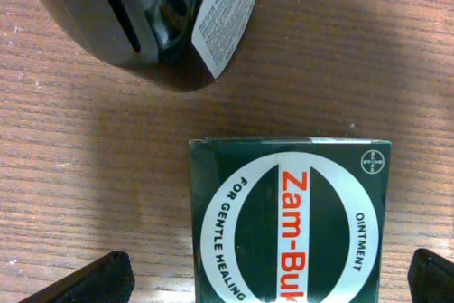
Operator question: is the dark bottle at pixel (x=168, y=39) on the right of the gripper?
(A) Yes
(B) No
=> B
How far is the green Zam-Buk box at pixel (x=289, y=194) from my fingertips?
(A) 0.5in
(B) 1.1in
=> B
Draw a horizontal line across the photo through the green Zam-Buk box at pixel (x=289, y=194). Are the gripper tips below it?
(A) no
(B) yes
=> B
